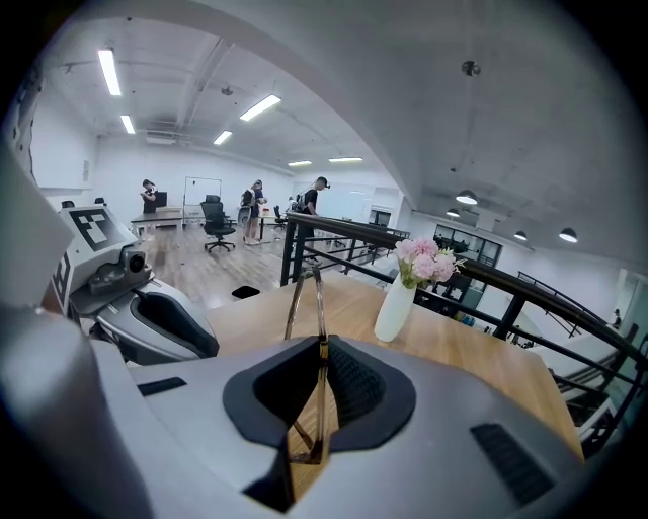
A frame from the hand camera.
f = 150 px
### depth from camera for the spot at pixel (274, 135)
Around 3511 mm.

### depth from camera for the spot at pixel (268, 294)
Around 514 mm.

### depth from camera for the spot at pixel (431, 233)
Around 5239 mm.

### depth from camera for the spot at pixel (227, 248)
Around 2869 mm.

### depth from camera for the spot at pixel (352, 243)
Around 2201 mm.

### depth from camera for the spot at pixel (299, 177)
Around 5217 mm.

